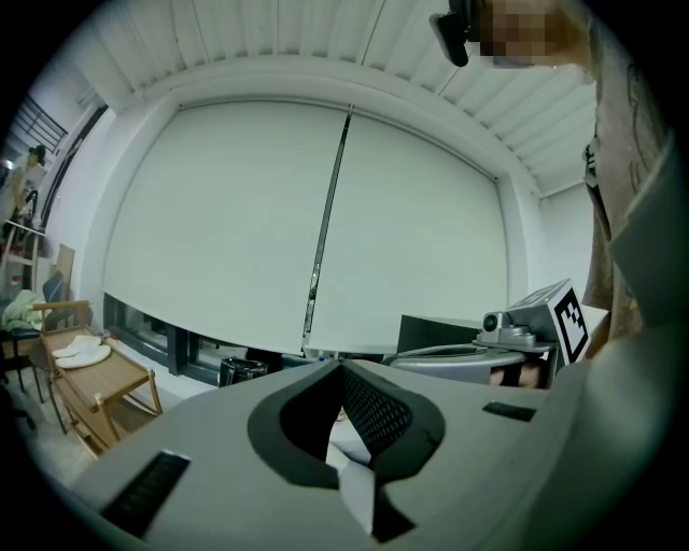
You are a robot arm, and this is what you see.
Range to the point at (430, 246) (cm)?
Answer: 97 centimetres.
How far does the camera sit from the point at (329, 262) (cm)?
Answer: 83 centimetres.
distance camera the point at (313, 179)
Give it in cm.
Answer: 84 centimetres.
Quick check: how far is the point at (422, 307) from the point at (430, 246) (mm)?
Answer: 388 millimetres.
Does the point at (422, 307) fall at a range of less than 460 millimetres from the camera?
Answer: No.
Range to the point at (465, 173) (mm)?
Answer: 1133 millimetres.
